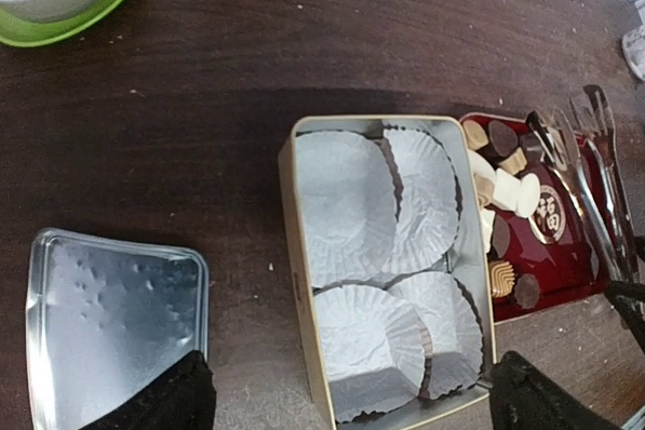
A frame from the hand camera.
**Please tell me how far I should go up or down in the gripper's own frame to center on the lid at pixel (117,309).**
5.9 centimetres down

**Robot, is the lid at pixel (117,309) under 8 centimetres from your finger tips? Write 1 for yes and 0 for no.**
0

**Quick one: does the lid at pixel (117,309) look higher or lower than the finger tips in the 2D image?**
higher

